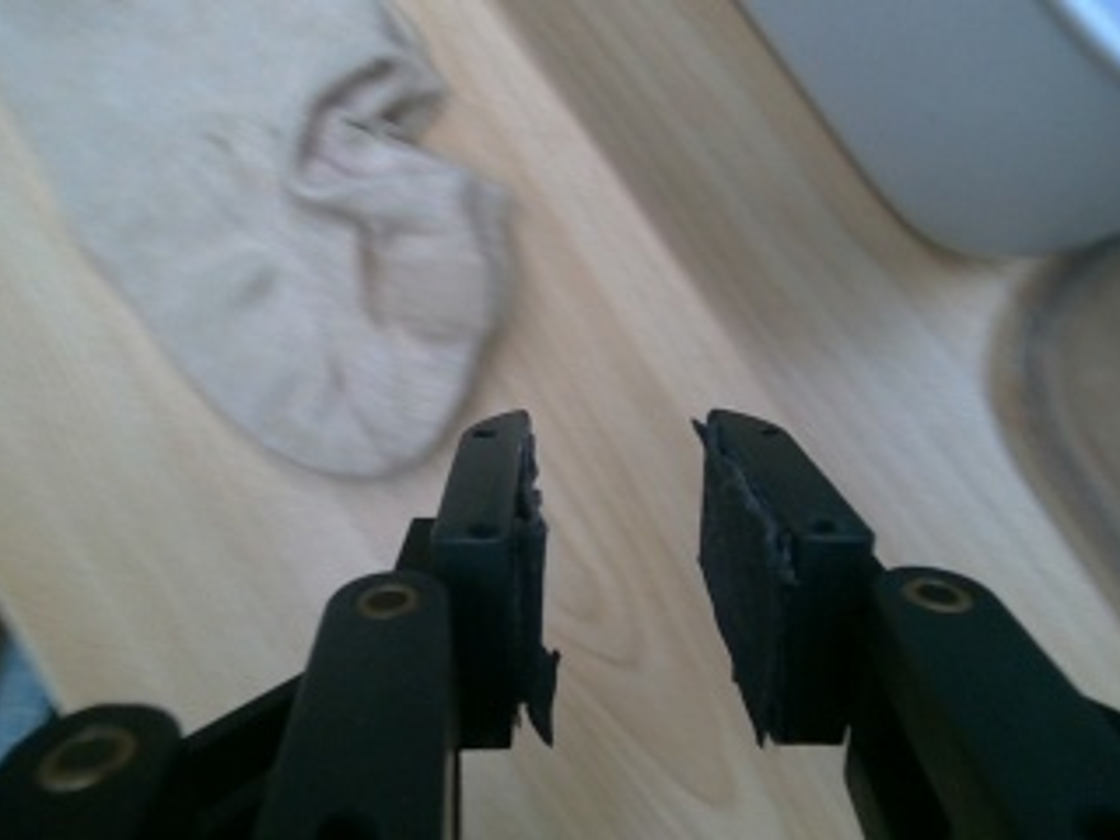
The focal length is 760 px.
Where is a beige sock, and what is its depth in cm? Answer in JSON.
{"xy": [288, 264], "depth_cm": 17.7}
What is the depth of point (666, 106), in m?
0.17
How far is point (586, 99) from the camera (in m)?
0.17
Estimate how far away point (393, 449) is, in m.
0.17
